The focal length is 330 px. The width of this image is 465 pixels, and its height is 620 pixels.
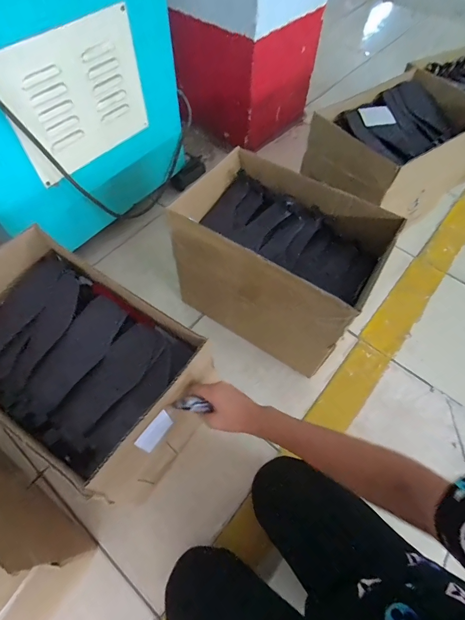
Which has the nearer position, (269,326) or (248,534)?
(248,534)

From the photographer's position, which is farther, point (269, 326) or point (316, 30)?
point (316, 30)

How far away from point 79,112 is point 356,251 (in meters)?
0.745

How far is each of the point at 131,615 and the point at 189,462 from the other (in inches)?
11.65

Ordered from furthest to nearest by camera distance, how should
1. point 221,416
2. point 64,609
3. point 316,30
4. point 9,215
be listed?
point 316,30
point 9,215
point 64,609
point 221,416

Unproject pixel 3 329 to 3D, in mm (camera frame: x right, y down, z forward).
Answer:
(-442, 38, 643)

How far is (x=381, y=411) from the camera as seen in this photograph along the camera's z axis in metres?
0.883

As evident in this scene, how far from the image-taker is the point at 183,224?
29.06 inches

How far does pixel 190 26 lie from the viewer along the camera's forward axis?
118.8 cm

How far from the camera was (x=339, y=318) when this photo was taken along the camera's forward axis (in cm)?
64.9

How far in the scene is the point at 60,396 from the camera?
1.883 ft

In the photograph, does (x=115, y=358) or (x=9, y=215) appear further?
(x=9, y=215)

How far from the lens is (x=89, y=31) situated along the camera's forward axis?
709 mm

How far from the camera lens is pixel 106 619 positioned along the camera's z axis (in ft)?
2.147

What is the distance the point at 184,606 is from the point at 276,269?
0.618 m

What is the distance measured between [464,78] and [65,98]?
127.0 centimetres

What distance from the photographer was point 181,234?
75.9 cm

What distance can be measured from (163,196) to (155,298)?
391 millimetres

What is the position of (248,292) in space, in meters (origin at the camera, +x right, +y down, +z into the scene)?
(0.037, -0.041, 0.762)

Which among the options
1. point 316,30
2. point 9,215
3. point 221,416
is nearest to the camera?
point 221,416

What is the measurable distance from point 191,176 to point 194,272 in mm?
525

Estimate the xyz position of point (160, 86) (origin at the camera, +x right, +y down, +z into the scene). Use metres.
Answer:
(-0.203, -0.628, 0.939)

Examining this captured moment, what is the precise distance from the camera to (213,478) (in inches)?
31.10
